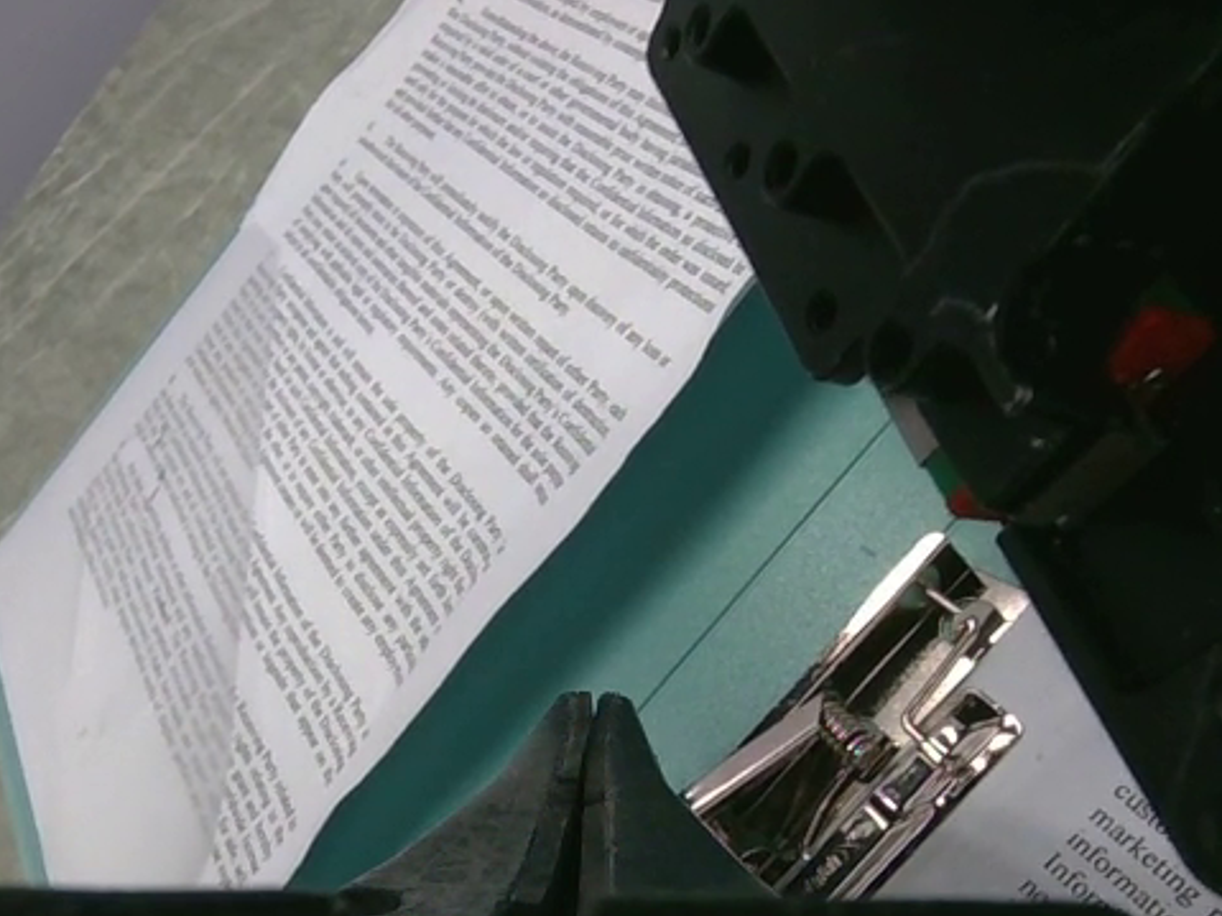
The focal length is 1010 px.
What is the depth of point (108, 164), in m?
0.388
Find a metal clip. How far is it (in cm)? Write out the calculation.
Location: (878, 741)
Edge pixels: (814, 665), (958, 799)
Apparent size = sqrt((958 - 814)^2 + (799 - 665)^2) = 197 px
Actual size ≈ 3.0 cm
Depth = focal length * actual size / apparent size = 1010 * 3.0 / 197 = 15.4 cm
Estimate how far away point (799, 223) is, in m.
0.082
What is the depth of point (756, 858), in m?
0.152
